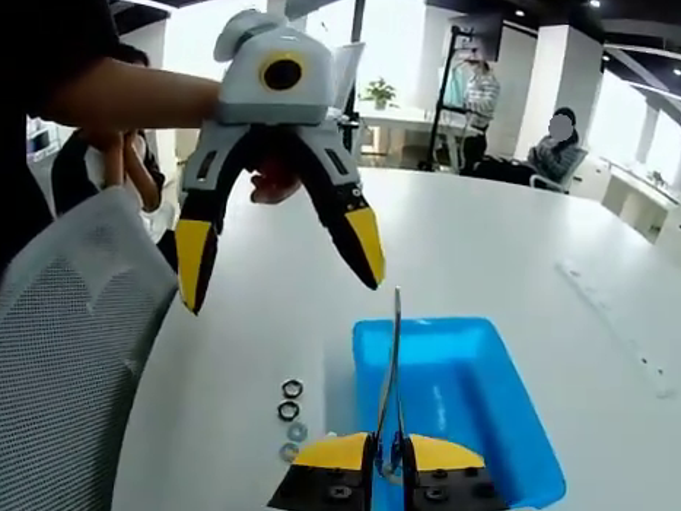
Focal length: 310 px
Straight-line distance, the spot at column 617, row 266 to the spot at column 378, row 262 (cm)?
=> Straight line: 60.8 cm.
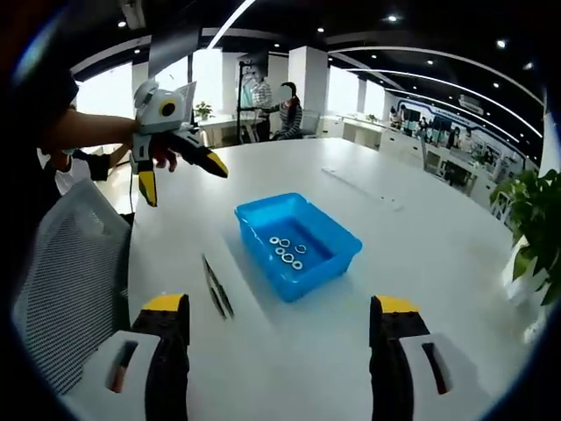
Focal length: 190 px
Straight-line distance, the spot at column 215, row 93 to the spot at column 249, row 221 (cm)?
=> Straight line: 420.0 cm.
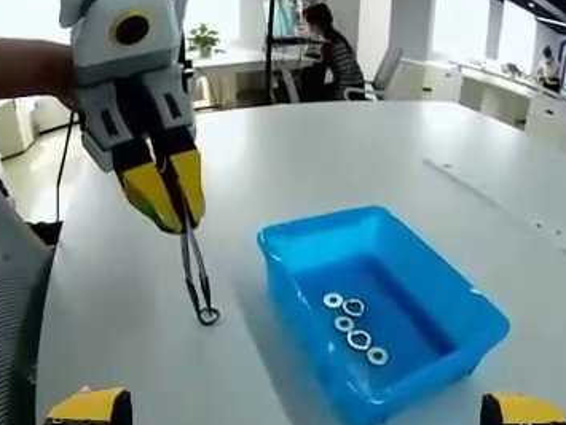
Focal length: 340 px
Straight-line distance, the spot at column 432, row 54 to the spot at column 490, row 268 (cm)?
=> Straight line: 495.6 cm.
